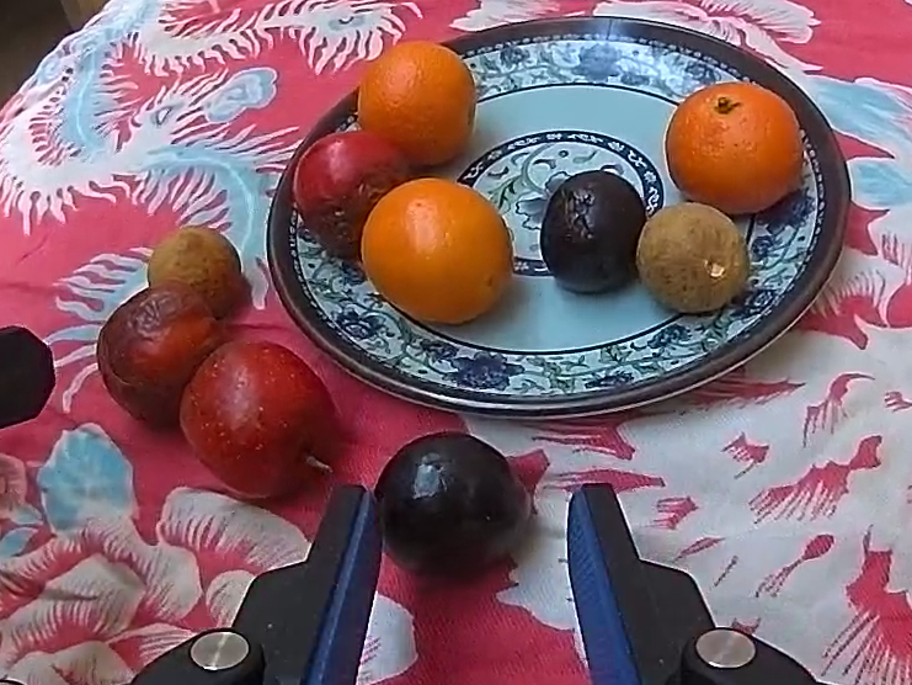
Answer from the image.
Q: If the arm adds an item to the right end of the row formed by the dark fruit at [452, 504] and the red fruit at [261, 415], which one does it go next to, the red fruit at [261, 415] or the dark fruit at [452, 504]?
A) the red fruit
B) the dark fruit
A: B) the dark fruit
Q: Placing cropped thumbnails of the dark fruit at [452, 504] and the brownish fruit at [158, 336] side by side in their original left-to-right order, which would be at the left end, the brownish fruit at [158, 336] or the dark fruit at [452, 504]?
A) the dark fruit
B) the brownish fruit
A: B) the brownish fruit
Q: After a vertical flip of this frame, where would the red fruit at [261, 415] appear: right or left?
A) right
B) left
A: B) left
Q: Would the brownish fruit at [158, 336] be left of centre in a horizontally flipped copy of this image?
A) no
B) yes
A: A) no
